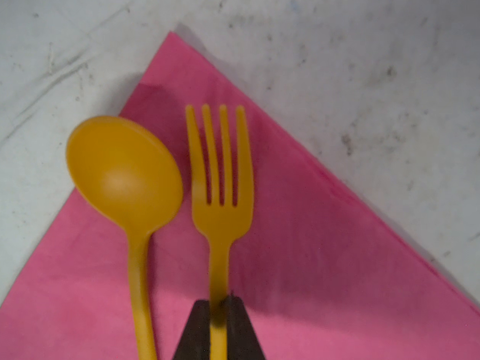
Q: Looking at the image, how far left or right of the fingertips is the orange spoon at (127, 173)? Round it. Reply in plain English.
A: The TCP must translate sideways to align with the orange spoon at (127, 173), by 3 cm to the left.
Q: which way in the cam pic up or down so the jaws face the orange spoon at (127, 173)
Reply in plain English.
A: To face the orange spoon at (127, 173) head-on, the arm should shift in its camera frame up.
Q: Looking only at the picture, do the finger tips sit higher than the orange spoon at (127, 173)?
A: No.
